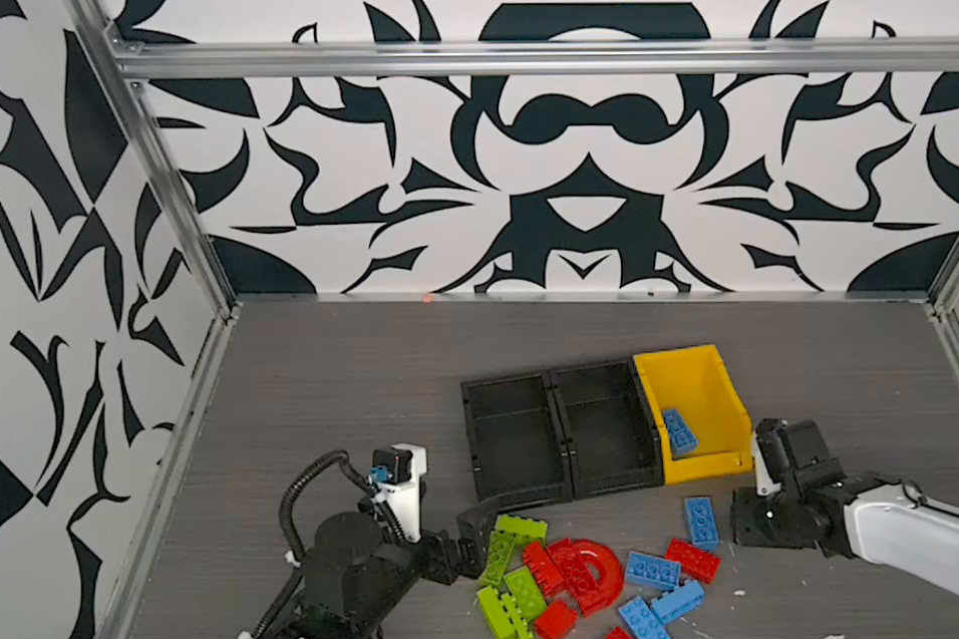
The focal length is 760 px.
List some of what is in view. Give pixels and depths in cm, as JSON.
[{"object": "blue brick", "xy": [639, 615], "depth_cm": 89.2}, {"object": "red brick near blue", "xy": [694, 561], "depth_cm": 93.6}, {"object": "blue brick", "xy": [641, 569], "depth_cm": 93.0}]
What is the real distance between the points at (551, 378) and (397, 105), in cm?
42.2
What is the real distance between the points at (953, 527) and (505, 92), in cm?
75.4
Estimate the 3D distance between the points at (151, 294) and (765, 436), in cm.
86.1
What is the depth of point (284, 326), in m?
1.239
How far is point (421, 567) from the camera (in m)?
0.747
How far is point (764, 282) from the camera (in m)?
1.281
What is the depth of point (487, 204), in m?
1.154
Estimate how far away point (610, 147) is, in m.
1.076
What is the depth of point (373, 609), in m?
0.692
